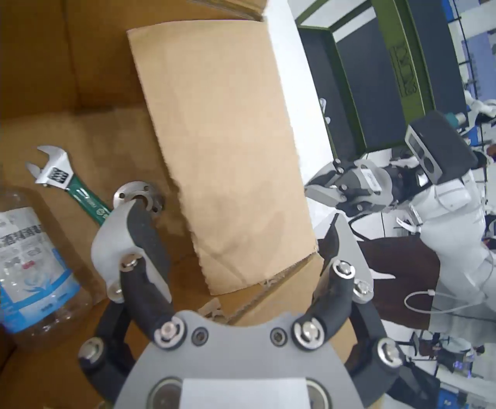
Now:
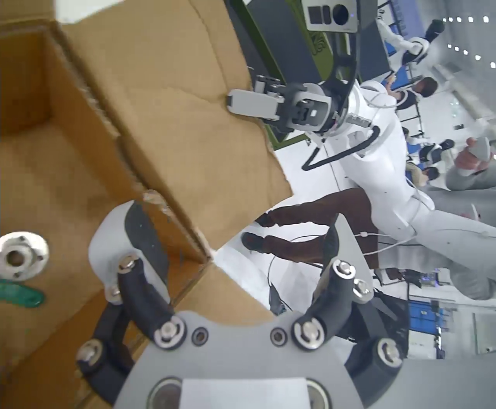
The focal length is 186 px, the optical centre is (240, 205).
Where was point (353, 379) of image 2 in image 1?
on the gripper
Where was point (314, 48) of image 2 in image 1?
[404, 91]
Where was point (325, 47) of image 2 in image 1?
[416, 91]
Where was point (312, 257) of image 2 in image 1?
hidden
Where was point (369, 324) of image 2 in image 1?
on the gripper
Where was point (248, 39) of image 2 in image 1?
[331, 75]
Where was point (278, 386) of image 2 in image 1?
on the gripper
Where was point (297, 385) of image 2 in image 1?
on the gripper
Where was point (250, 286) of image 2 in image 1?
hidden
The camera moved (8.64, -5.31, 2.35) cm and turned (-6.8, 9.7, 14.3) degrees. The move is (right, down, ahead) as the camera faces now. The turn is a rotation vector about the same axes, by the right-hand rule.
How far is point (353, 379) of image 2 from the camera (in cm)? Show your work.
Same point in image 1: it moves with the camera, so can't triangulate
Estimated depth ≈ 5.7 cm
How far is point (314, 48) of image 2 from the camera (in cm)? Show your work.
Same point in image 1: (404, 91)
Lens distortion: too large to triangulate
Estimated depth ≈ 53.2 cm
